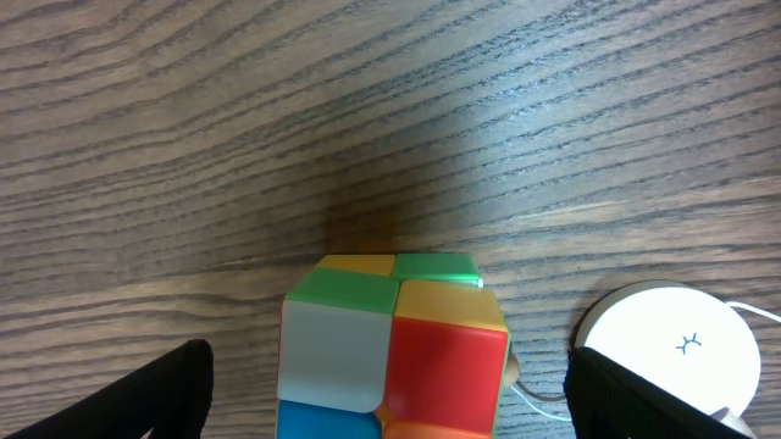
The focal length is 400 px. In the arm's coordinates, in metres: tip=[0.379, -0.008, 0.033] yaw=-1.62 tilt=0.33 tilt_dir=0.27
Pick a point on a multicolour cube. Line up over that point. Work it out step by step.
Multicolour cube: pixel (394, 340)
Spot straight below the gripper: (388, 360)
Error right in the picture ≈ 0.003 m
Error up in the picture ≈ 0.008 m
Picture right, in the arm's axes = (cos(yaw), sin(yaw)) = (cos(-1.62), sin(-1.62)) = (-0.049, -0.999)
Picture up, in the arm's axes = (-sin(yaw), cos(yaw)) = (0.999, -0.049)
Move = error right × picture right + error up × picture up = 0.003 × (-0.049, -0.999) + 0.008 × (0.999, -0.049) = (0.008, -0.003) m
Goal = tip + move = (0.379, -0.008) + (0.008, -0.003) = (0.387, -0.011) m
Distance to move = √(0.008² + (-0.003)²) = 0.009 m
Lined up before the move (within 0.02 m)? 0.009 < 0.02, so yes
